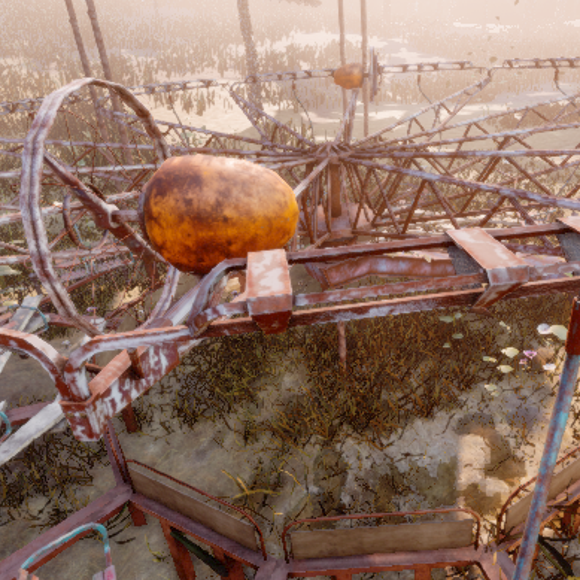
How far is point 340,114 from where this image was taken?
2778cm

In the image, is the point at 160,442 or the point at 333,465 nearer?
the point at 333,465

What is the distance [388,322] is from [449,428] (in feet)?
7.67

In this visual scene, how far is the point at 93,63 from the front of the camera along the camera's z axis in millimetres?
32676

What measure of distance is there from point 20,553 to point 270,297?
15.7 feet

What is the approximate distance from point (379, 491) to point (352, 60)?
40593 millimetres

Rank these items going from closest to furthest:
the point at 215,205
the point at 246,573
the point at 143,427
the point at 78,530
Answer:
the point at 215,205 < the point at 78,530 < the point at 246,573 < the point at 143,427

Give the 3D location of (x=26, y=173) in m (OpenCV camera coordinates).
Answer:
(-0.79, -0.35, 1.53)

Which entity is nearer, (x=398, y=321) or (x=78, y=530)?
(x=78, y=530)

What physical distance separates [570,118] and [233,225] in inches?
916

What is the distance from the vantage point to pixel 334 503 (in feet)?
16.2

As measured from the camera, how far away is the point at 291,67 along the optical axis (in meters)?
35.5

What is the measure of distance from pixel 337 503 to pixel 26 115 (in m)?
28.1

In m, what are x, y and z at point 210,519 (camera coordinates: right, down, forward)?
(-0.68, 2.01, 4.20)

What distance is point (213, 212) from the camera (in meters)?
1.70

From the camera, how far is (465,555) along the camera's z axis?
12.5ft

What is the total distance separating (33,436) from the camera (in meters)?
5.57

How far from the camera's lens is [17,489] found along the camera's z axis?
6655 millimetres

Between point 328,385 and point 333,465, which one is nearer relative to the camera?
point 333,465

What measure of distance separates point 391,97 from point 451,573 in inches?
1252

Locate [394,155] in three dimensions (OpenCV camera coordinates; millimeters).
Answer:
(1147, -1449, 5122)

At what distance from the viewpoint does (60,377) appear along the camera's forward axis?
1.15m

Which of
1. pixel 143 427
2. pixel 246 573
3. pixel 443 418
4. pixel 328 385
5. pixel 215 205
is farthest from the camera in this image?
pixel 143 427
